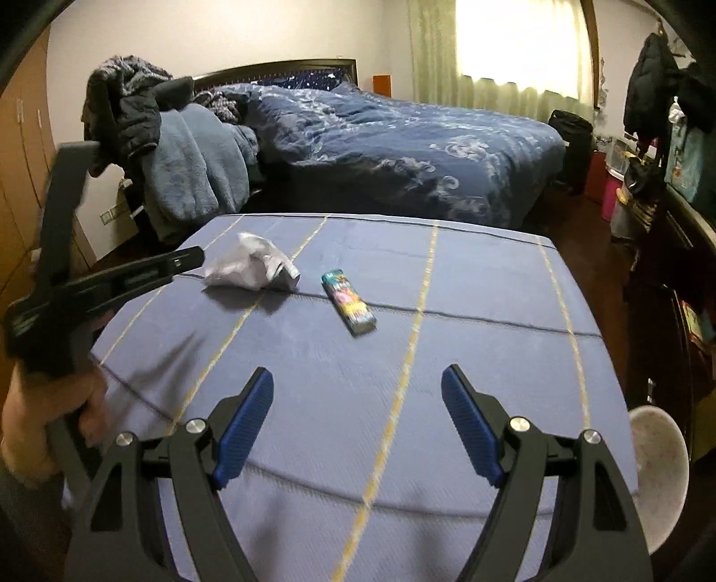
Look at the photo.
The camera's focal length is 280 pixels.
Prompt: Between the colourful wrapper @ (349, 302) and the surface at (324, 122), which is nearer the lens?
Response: colourful wrapper @ (349, 302)

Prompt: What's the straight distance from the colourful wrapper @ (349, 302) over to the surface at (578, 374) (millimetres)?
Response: 219

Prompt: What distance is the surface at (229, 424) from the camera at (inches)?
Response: 2.8

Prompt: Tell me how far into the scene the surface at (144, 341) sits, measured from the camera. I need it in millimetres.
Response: 229

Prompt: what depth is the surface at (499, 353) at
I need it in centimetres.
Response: 20.4

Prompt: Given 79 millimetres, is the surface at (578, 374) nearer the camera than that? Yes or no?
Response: no

